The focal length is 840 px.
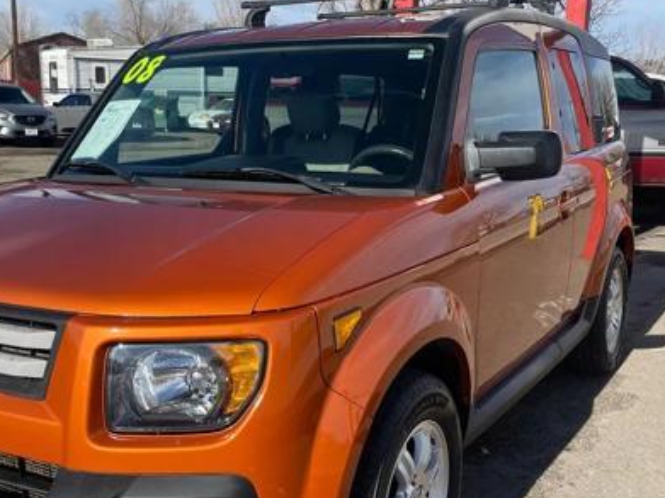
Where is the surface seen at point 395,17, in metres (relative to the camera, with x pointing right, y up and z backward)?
(0.26, 0.96, -3.54)

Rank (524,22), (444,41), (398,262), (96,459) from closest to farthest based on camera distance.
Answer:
(96,459) < (398,262) < (444,41) < (524,22)

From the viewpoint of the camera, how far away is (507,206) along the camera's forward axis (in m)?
3.23

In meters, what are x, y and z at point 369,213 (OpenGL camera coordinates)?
(0.11, 0.11, -2.51)

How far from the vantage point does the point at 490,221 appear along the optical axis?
3062mm

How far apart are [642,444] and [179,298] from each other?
9.74ft

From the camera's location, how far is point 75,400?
198 centimetres

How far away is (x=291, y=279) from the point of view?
2084 millimetres

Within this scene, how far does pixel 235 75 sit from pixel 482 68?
0.98 metres

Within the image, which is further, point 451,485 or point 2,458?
point 451,485

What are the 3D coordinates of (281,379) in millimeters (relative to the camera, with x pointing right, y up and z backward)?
(-122, -313, -1995)

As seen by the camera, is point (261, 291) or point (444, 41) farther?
point (444, 41)

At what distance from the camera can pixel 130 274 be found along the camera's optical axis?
210cm

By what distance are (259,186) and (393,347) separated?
860 millimetres

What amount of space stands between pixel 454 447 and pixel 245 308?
114cm

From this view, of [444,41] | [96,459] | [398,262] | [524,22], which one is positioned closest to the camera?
[96,459]

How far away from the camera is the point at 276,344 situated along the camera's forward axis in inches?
78.3

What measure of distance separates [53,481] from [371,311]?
93cm

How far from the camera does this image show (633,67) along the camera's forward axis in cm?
1023

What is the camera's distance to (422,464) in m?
2.66

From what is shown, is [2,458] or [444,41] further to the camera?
[444,41]

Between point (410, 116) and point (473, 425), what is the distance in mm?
1122

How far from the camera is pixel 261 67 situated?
3.39 meters
